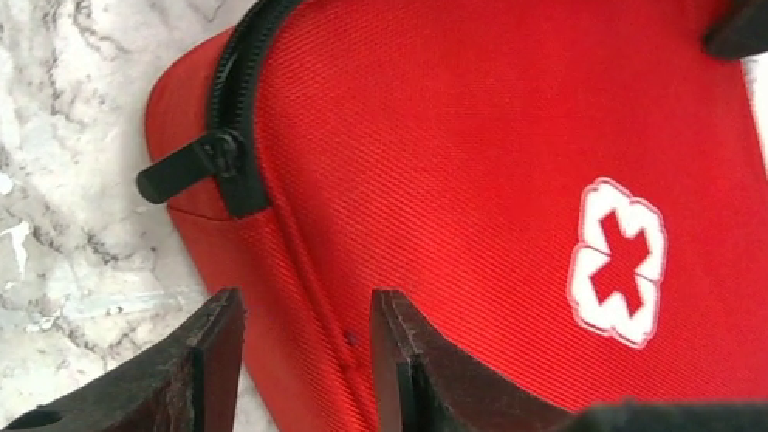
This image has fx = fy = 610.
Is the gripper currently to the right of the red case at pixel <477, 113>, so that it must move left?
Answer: no
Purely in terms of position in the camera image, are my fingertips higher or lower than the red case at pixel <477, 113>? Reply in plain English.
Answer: The fingertips are lower in the camera image.
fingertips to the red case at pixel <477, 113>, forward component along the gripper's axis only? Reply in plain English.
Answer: Measured along the approach axis, the fingertips are short of the red case at pixel <477, 113> by 6.5cm.
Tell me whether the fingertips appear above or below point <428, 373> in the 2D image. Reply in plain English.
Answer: The fingertips appear above point <428, 373> in the 2D image.
